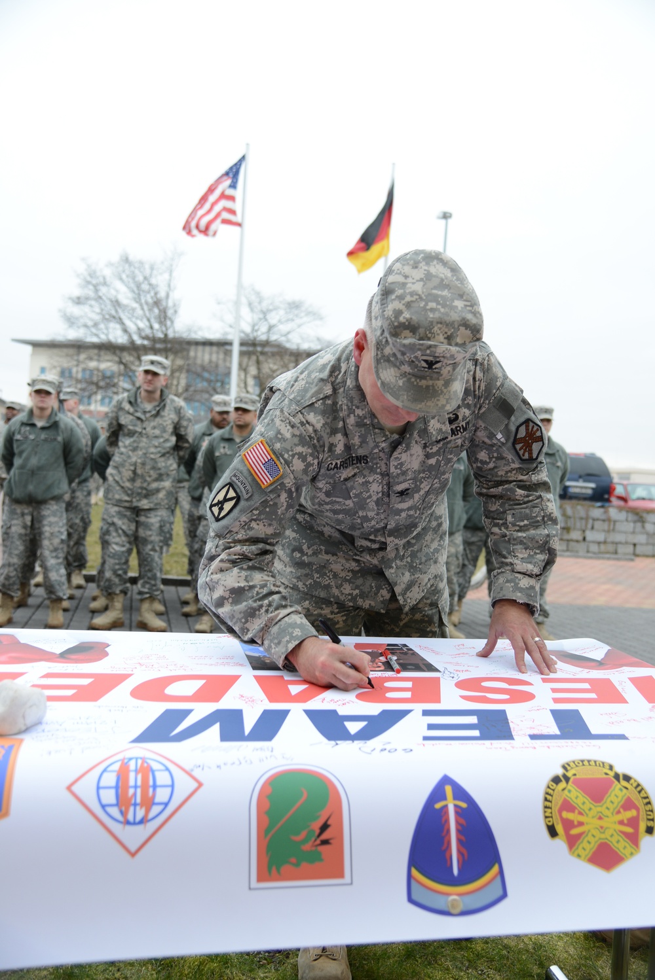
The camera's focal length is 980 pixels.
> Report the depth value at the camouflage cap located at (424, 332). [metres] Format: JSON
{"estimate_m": 1.39}
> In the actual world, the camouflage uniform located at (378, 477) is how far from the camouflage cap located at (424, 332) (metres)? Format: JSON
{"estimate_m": 0.35}
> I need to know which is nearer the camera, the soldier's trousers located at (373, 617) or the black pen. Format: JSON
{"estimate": "black pen"}
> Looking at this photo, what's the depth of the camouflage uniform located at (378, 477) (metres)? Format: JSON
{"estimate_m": 1.67}
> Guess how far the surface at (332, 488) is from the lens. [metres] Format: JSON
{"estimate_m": 1.68}
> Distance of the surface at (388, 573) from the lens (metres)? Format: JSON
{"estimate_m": 1.77}
